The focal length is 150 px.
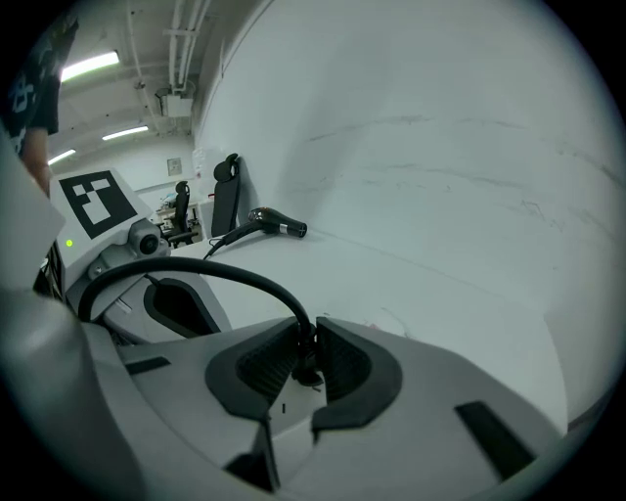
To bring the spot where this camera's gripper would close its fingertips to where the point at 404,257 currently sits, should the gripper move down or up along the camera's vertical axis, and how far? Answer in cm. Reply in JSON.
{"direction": "up", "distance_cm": 2.7}

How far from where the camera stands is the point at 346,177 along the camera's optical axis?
368 mm

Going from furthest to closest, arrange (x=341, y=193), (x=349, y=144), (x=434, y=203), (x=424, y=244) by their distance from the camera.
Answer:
1. (x=341, y=193)
2. (x=349, y=144)
3. (x=424, y=244)
4. (x=434, y=203)

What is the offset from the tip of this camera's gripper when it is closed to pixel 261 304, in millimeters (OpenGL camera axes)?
(-69, -36, -106)

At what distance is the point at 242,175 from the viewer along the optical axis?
903 mm

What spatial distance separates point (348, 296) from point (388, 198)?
0.776 feet

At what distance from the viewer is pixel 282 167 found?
558mm

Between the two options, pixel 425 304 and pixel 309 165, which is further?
pixel 309 165

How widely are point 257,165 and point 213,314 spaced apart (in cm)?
79.6

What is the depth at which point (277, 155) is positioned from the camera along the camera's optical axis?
1.828ft

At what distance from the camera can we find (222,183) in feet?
3.100

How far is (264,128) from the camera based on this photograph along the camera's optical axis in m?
0.567

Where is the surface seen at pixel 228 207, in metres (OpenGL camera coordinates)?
(-0.525, 0.245, -0.849)

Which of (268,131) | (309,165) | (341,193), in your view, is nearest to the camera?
(341,193)

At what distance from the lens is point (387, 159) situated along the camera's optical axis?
0.277 m

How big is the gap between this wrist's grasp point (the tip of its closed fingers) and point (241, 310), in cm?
14.3

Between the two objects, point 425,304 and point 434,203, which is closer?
point 425,304

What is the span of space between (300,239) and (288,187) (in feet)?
0.842

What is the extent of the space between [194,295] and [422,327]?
0.268 m

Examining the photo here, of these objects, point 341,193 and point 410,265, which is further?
point 341,193

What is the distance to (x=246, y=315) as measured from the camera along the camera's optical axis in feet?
0.629

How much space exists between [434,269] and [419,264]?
0.036m

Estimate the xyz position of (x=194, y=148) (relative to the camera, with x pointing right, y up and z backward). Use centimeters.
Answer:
(-396.6, 333.4, -366.3)

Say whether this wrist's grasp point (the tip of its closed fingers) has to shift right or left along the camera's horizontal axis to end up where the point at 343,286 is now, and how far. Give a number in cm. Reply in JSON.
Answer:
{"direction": "right", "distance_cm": 6.3}

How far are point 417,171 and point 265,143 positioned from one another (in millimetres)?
646

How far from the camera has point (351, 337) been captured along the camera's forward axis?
73 mm

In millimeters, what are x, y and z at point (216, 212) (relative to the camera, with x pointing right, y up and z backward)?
(-732, 262, -1016)
